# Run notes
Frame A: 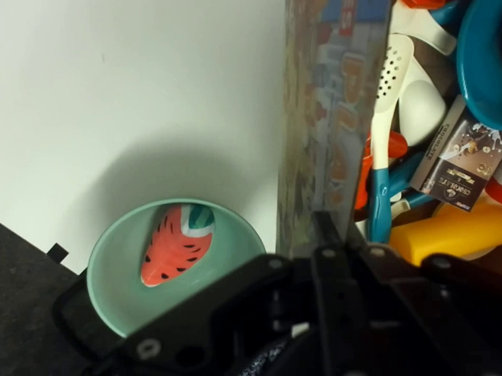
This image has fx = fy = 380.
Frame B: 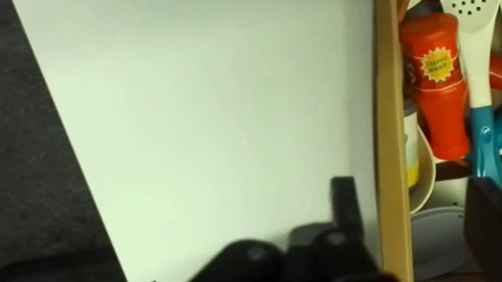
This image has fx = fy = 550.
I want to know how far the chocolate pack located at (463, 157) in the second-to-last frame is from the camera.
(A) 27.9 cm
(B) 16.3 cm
A
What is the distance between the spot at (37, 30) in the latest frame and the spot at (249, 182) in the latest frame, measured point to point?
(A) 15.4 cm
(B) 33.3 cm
A
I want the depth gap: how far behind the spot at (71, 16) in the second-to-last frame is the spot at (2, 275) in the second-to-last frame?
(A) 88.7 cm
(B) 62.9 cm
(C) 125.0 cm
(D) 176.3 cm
A
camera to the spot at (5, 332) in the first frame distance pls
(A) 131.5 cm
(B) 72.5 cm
A
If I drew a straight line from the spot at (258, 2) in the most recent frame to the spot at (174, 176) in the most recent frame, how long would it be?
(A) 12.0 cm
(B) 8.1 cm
A
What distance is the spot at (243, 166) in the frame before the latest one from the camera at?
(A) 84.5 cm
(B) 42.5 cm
B
